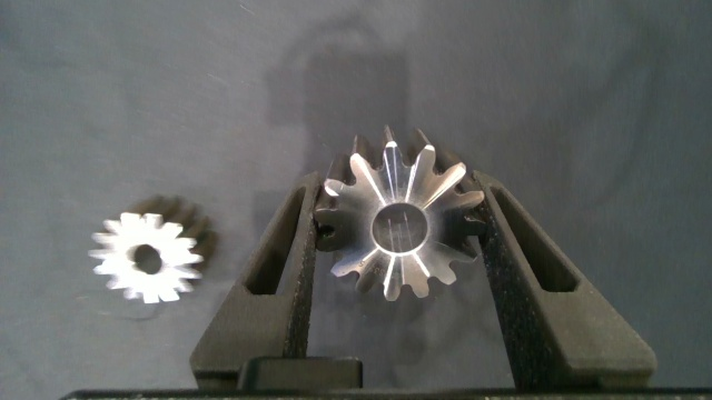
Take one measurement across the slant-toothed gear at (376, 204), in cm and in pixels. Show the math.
Real size ≈ 4.3 cm
Opposite edges: (324, 186), (465, 237)
Size in the image = sqrt((465 - 324)^2 + (237 - 186)^2) = 150 px
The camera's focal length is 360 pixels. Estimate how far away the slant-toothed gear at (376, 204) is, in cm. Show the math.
Distance from the camera = focal length * real size / size in the image = 360 * 4.3 / 150 = 10.3 cm
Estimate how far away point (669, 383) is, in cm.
21.3
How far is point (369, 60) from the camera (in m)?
0.154
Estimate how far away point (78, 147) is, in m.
0.159
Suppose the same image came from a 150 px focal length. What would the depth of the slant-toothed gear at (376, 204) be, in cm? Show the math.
Distance from the camera = focal length * real size / size in the image = 150 * 4.3 / 150 = 4.3 cm
